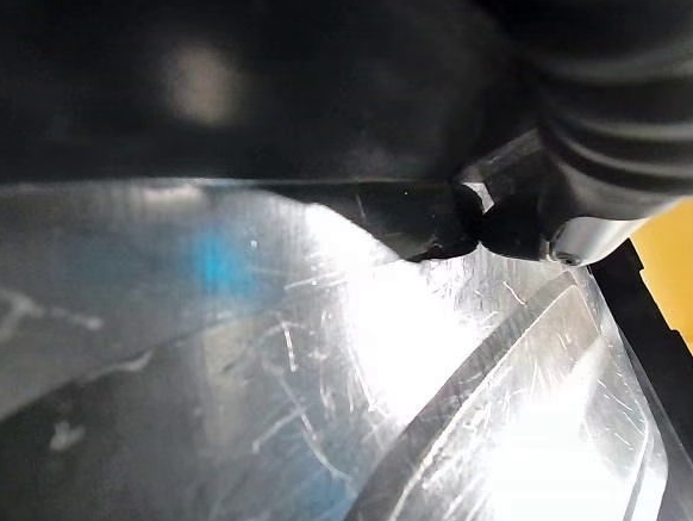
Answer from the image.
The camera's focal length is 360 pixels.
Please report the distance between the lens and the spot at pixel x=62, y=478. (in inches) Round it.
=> 2 in
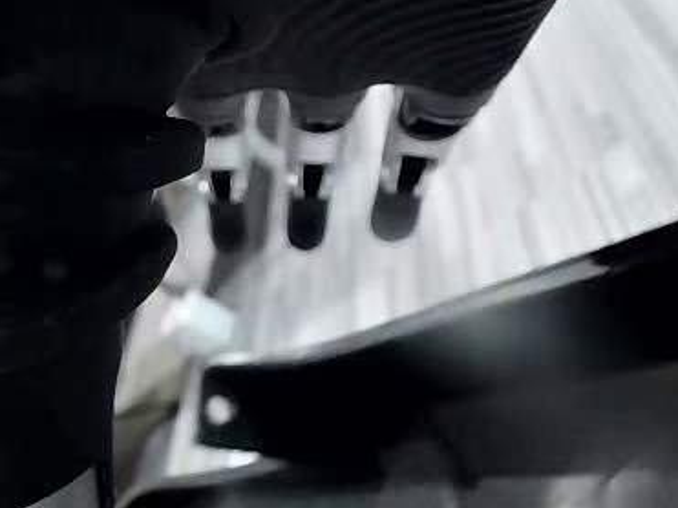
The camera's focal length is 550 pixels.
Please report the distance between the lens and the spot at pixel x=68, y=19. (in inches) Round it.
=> 2 in
